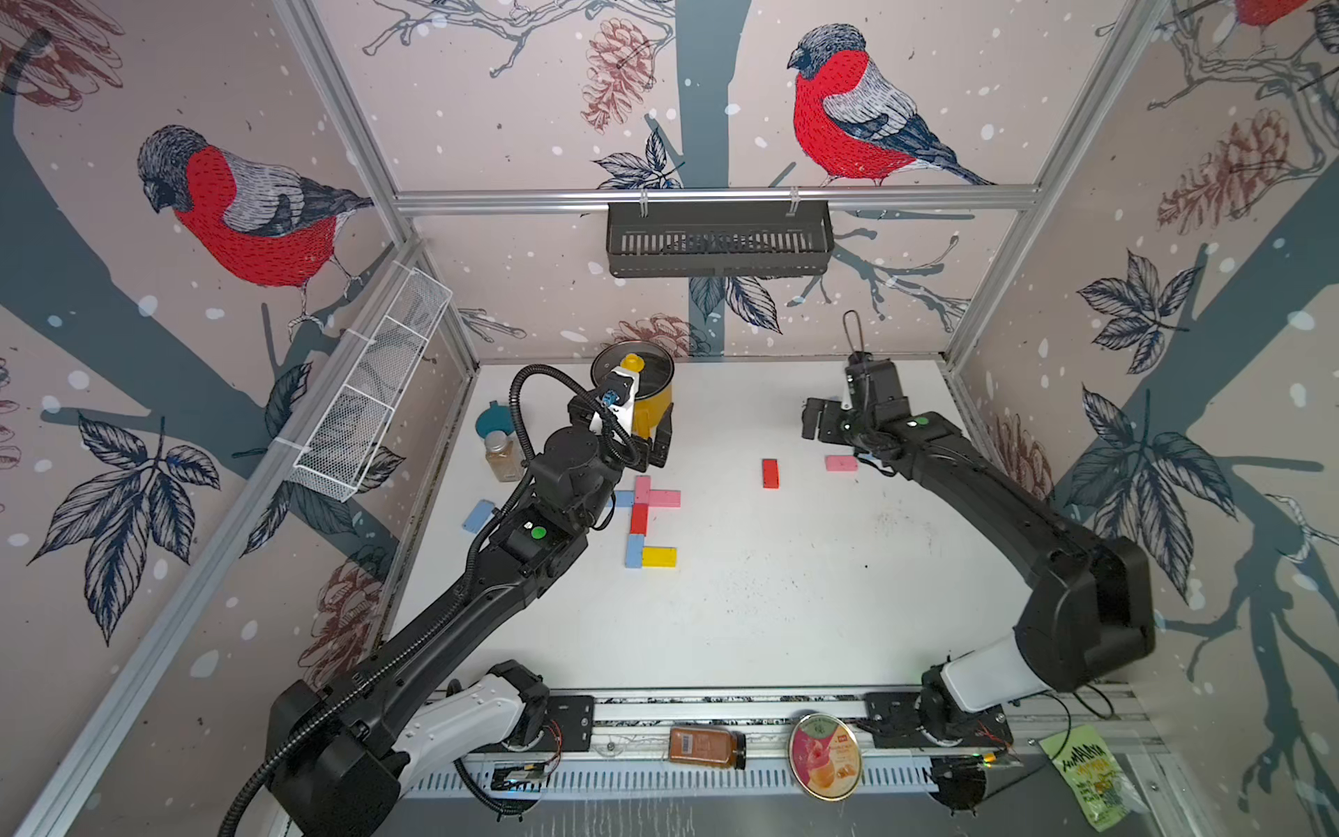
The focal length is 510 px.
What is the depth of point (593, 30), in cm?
77.8
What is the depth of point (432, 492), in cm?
105.8
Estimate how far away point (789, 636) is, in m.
0.829
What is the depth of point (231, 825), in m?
0.355
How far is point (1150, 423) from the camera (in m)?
0.708
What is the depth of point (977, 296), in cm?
112.8
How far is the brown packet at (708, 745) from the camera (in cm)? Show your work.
Edges: (669, 741), (747, 749)
True size ≈ 10.7 cm
Size in the image = sqrt((747 - 669)^2 + (749 - 741)^2) = 78 px
Depth = focal length * true size / size in the image = 510 * 10.7 / 78 = 70.0 cm
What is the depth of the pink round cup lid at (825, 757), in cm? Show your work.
Edges: (787, 757), (863, 757)
True size ≈ 10.2 cm
Size in the image = 863 - 787 = 76 px
Depth = focal length * true size / size in the image = 510 * 10.2 / 76 = 68.4 cm
